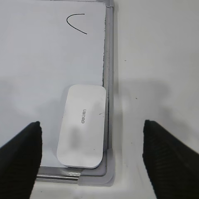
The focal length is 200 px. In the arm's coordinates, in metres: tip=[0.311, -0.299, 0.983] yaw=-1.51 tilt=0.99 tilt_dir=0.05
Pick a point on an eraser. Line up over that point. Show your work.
Eraser: at (82, 125)
Where the gripper would land: (87, 182)
Gap right in the image ≈ -0.008 m
Gap up in the image ≈ 0.072 m
Image right, in the arm's axes = (cos(yaw), sin(yaw)) = (cos(-1.51), sin(-1.51)) = (0.061, -0.998)
Image up, in the arm's axes = (-sin(yaw), cos(yaw)) = (0.998, 0.061)
Move = gap right · image right + gap up · image up = -0.008 · (0.061, -0.998) + 0.072 · (0.998, 0.061) = (0.071, 0.012) m
Target = tip + move = (0.311, -0.299) + (0.071, 0.012) = (0.382, -0.287) m
Length of the move = √(0.071² + 0.012²) = 0.072 m
Lined up before the move (within 0.02 m)? 0.072 ≥ 0.02, so no
